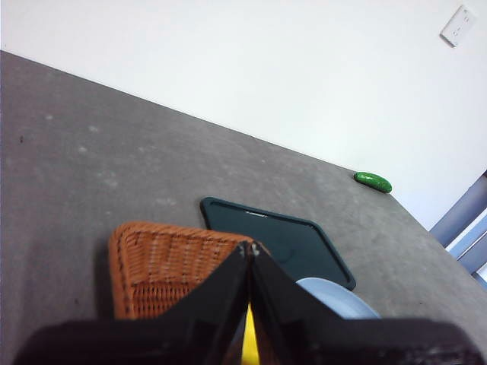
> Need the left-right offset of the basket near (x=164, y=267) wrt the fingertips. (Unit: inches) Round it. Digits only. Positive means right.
-4
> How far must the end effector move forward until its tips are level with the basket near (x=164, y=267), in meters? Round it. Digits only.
0.21
